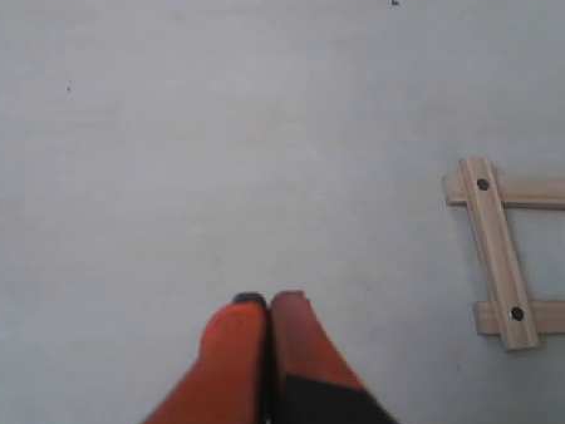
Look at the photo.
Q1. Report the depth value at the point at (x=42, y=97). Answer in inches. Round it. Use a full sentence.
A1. The depth of the point at (x=42, y=97) is 13in.

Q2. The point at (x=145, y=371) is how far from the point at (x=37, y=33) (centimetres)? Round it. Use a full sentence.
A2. The actual distance between the point at (x=37, y=33) and the point at (x=145, y=371) is close to 19cm.

